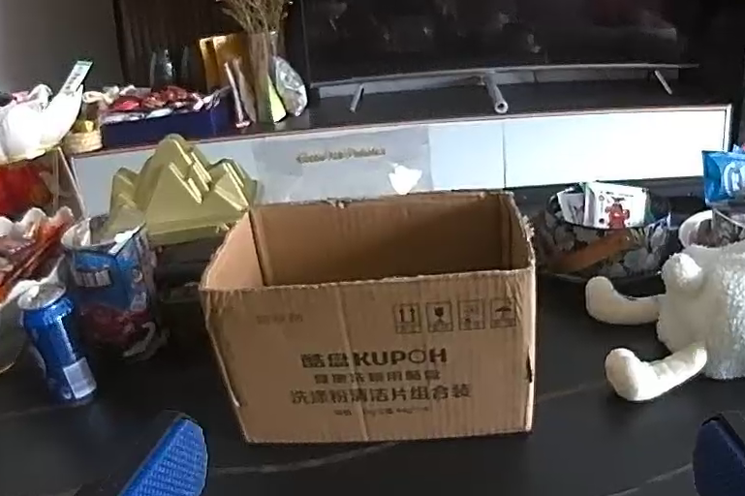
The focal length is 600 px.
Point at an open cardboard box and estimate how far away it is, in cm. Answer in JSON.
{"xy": [384, 317], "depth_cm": 39.7}
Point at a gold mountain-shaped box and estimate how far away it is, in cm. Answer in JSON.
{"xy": [185, 191], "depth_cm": 63.3}
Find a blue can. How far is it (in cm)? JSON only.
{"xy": [59, 351], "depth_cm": 46.6}
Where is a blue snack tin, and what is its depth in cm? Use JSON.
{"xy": [114, 288], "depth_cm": 52.3}
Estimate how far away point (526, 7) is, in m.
1.705
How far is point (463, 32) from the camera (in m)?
1.736
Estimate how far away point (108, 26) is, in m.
3.321
